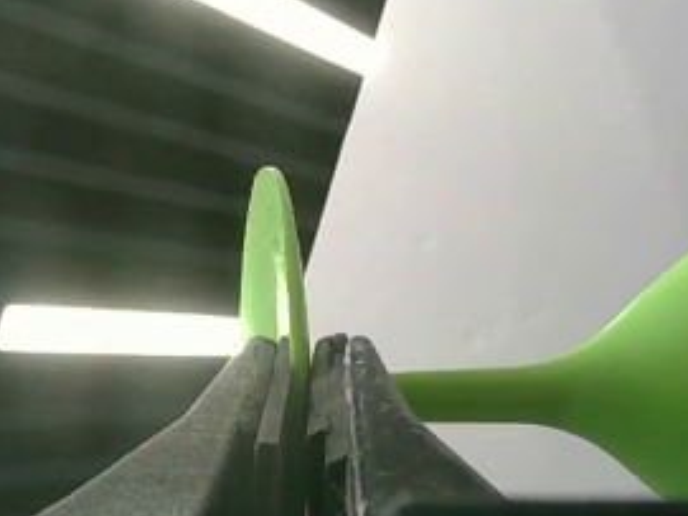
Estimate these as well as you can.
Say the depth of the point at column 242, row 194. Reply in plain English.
The depth of the point at column 242, row 194 is 266.6 cm.
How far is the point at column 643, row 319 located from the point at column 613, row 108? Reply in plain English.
The real-world distance between the point at column 643, row 319 and the point at column 613, row 108 is approximately 76.1 cm.
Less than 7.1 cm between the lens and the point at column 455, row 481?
no
